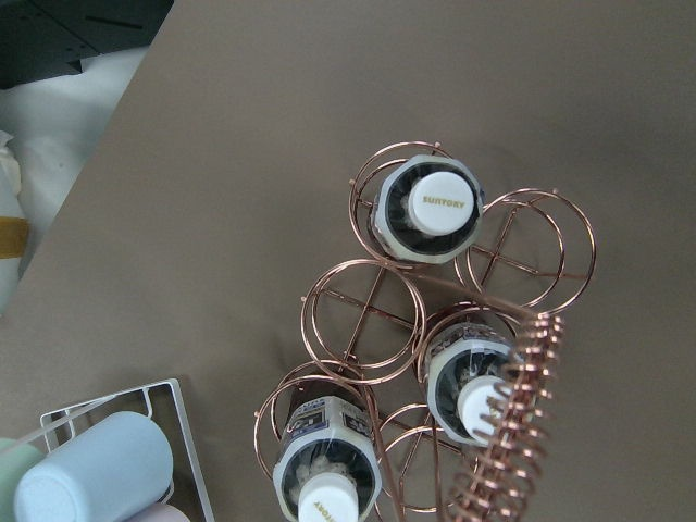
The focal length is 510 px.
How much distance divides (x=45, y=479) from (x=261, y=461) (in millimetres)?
202

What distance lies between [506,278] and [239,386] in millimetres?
269

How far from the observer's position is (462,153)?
18.36 inches

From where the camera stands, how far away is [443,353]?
0.358 m

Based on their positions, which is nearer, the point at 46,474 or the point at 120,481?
the point at 46,474

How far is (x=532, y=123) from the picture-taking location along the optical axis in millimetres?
461

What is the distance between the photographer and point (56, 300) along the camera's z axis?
19.56 inches

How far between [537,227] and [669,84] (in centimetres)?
17.1

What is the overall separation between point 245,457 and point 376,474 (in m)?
0.199

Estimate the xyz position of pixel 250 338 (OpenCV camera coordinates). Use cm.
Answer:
(-9.3, 7.1, 48.1)

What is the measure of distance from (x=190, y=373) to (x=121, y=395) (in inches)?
2.87

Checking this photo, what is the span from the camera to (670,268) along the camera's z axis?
1.478ft

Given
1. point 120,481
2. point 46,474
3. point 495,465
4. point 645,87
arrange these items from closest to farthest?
point 495,465, point 46,474, point 120,481, point 645,87

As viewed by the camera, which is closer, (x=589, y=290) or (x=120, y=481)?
(x=120, y=481)

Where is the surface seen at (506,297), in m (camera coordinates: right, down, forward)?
(0.145, 0.031, 0.464)

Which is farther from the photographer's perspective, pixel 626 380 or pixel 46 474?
pixel 626 380

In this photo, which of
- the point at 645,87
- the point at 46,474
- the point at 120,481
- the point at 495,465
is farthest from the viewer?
the point at 645,87

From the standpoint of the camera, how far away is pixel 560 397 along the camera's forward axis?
459mm

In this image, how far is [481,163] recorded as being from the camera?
46.5 centimetres

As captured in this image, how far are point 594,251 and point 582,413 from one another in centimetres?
14.7

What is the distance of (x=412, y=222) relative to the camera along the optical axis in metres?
0.293

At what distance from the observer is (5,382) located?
0.500 metres

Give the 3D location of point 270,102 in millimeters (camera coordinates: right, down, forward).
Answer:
(-74, -153, 480)
